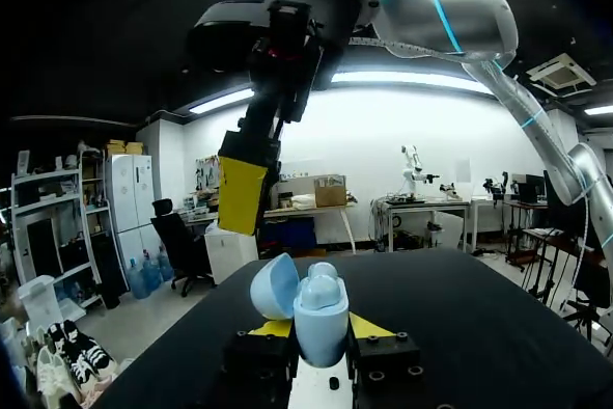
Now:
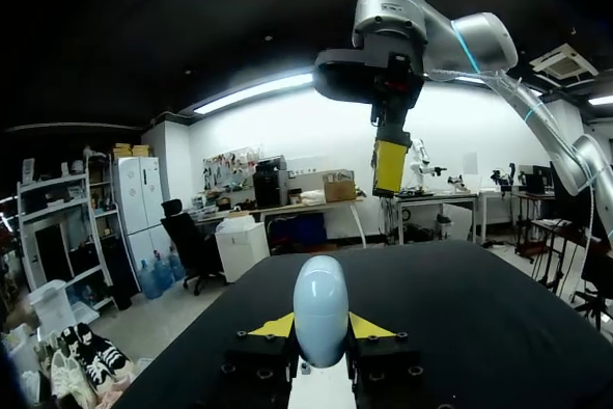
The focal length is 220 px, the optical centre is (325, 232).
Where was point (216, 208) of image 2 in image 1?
[206, 209]
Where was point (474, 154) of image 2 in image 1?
[467, 162]
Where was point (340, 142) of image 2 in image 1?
[333, 147]
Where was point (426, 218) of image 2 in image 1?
[417, 225]
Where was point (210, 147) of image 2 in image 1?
[203, 148]
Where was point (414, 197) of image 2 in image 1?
[405, 204]
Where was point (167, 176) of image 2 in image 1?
[159, 175]
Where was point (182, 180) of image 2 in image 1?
[174, 179]
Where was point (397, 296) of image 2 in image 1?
[385, 303]
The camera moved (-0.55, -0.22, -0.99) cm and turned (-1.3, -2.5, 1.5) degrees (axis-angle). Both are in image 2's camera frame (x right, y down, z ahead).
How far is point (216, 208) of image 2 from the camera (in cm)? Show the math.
In image 1: (206, 209)
Lens distortion: too large to triangulate
Depth ≈ 304.7 cm
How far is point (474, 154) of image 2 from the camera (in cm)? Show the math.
In image 1: (467, 162)
Lens distortion: too large to triangulate
Depth ≈ 215.0 cm
